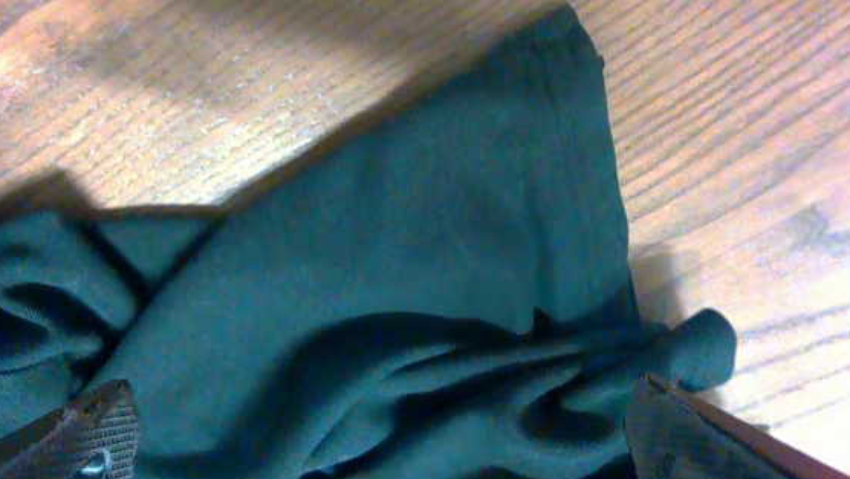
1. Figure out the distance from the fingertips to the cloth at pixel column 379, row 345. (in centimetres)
9 cm away.
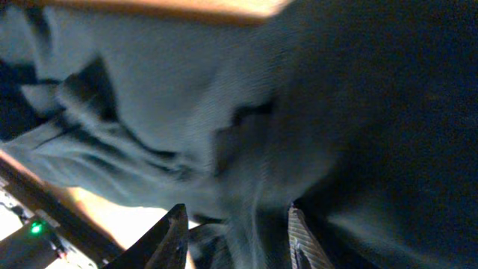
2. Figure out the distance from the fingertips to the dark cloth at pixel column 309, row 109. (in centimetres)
5 cm away.
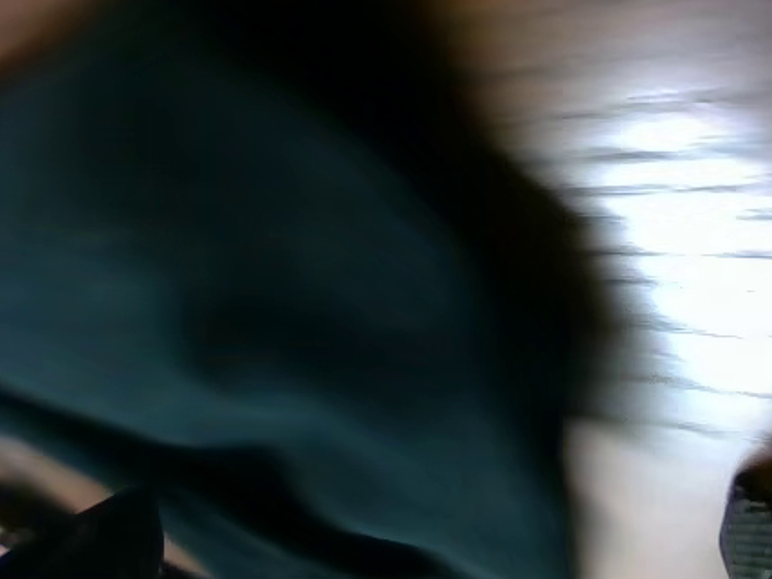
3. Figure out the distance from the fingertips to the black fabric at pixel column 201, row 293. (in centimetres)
6 cm away.
